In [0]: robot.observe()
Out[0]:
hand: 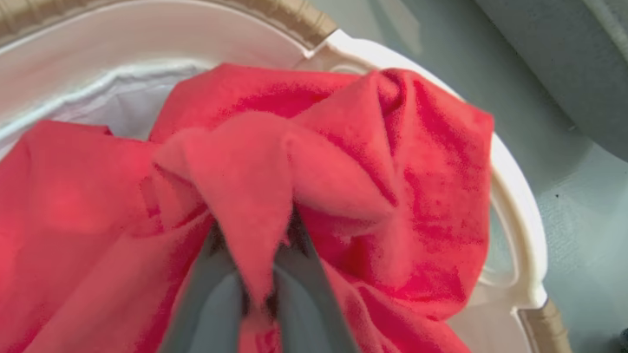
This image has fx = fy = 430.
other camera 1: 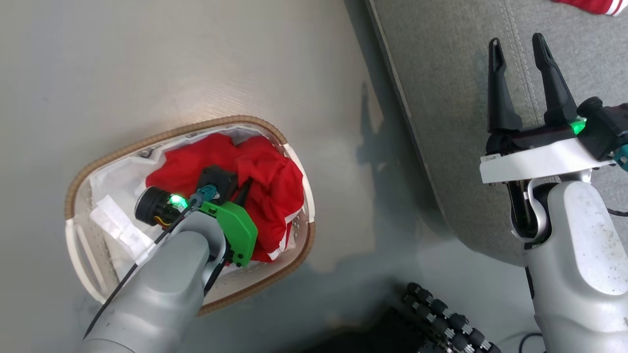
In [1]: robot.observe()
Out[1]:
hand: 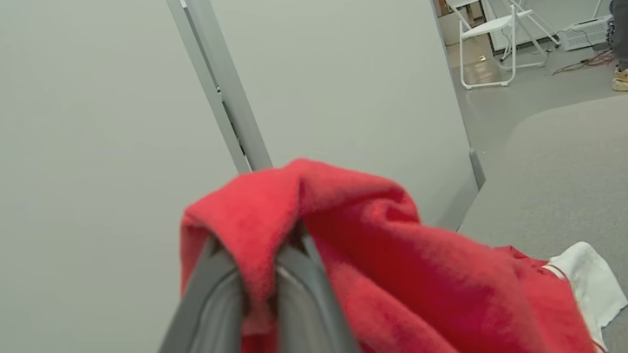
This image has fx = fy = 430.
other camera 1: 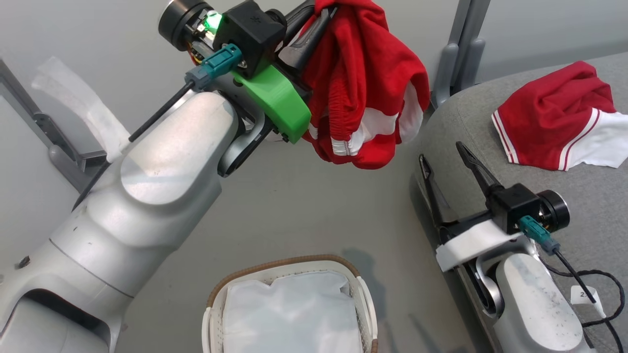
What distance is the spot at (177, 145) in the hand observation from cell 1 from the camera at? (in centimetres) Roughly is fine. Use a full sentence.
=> The camera is separated from the spot at (177, 145) in the hand observation from cell 1 by 60 cm.
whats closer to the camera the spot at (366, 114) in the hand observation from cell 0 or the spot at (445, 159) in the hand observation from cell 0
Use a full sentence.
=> Comparing how far the spot at (366, 114) in the hand observation from cell 0 and the spot at (445, 159) in the hand observation from cell 0 are from the camera, the nearer is the spot at (366, 114) in the hand observation from cell 0.
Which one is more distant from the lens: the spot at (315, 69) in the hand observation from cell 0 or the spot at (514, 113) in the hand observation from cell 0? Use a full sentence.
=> Between the spot at (315, 69) in the hand observation from cell 0 and the spot at (514, 113) in the hand observation from cell 0, the greater distance from the camera belongs to the spot at (514, 113) in the hand observation from cell 0.
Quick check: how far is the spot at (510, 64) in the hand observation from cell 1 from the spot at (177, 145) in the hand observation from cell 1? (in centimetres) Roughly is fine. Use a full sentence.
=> A string stretched from the spot at (510, 64) in the hand observation from cell 1 to the spot at (177, 145) in the hand observation from cell 1 would measure 359 cm.
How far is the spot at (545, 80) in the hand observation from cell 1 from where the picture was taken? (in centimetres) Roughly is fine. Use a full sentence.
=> The spot at (545, 80) in the hand observation from cell 1 appears at a camera distance of 301 cm.
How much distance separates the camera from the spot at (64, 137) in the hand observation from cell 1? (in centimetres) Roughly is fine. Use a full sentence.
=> The spot at (64, 137) in the hand observation from cell 1 appears at a camera distance of 46 cm.
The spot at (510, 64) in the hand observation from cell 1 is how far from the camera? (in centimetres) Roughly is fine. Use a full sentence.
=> The spot at (510, 64) in the hand observation from cell 1 lies at roughly 361 cm from the camera.
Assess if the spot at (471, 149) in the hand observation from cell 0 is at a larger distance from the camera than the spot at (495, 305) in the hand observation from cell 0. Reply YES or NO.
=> NO.
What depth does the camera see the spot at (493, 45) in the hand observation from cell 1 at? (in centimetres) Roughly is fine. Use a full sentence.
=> Along the camera's viewing axis, the spot at (493, 45) in the hand observation from cell 1 is 374 cm out.
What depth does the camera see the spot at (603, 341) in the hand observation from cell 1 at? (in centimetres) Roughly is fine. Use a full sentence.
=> The camera's distance to the spot at (603, 341) in the hand observation from cell 1 comes out to 51 cm.
